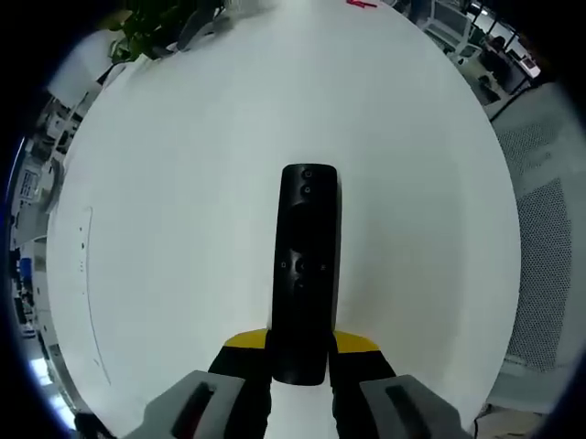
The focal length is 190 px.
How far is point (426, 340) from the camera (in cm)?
11.8
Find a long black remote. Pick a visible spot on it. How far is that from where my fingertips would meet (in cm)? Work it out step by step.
Where the fingertips would meet: pixel (299, 309), depth: about 12.4 cm
Long black remote: pixel (308, 224), depth: about 11.3 cm
Forward = object depth - fingertip depth = 11.3 - 12.4 = -1.1 cm
Right of the fingertips: about 0.5 cm
Down from the fingertips: about -5.7 cm
Straight-line distance = sqrt(forward^2 + right^2 + down^2) = sqrt((-1.1)^2 + 0.5^2 + (-5.7)^2) = 5.8 cm
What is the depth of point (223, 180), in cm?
14.2
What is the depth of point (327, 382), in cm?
11.7
